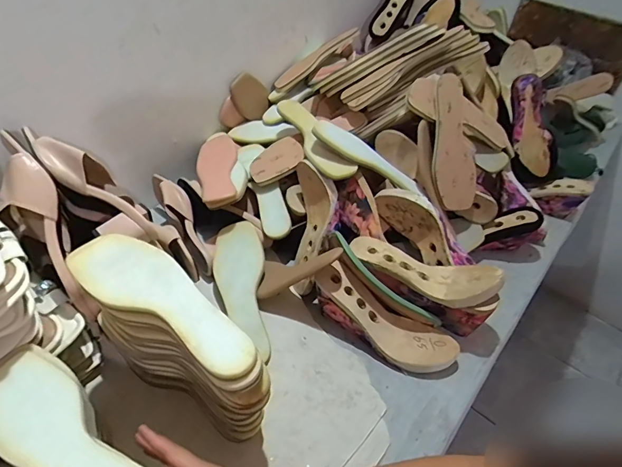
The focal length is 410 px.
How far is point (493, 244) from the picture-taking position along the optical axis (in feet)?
2.61

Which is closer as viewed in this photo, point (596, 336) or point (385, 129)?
point (385, 129)

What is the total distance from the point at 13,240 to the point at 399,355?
531mm

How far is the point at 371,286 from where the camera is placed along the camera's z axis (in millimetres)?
656

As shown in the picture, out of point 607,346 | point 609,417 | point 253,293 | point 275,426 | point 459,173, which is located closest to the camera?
point 275,426

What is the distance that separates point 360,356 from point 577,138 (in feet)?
2.82

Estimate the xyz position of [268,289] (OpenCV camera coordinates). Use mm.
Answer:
(-71, 93, 679)

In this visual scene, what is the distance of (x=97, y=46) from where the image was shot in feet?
2.06

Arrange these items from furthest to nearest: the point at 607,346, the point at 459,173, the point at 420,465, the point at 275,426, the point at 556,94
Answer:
the point at 607,346
the point at 556,94
the point at 459,173
the point at 275,426
the point at 420,465

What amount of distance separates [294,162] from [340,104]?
0.17 meters

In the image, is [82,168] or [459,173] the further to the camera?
[459,173]

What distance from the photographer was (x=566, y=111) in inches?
42.18

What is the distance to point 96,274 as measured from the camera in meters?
0.44

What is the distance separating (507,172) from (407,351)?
1.574 ft

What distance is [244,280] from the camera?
2.221 ft

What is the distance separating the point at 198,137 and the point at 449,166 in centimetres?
50.4

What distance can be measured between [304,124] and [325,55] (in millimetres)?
230

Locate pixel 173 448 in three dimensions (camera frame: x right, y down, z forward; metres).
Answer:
(-0.133, 0.209, 0.398)

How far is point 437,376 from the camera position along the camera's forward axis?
62.6cm

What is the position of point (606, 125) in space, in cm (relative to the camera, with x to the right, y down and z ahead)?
(84.4, -30.6, 116.7)

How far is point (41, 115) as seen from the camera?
1.991 ft

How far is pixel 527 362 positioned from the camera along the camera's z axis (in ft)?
4.56

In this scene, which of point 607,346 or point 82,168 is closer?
point 82,168
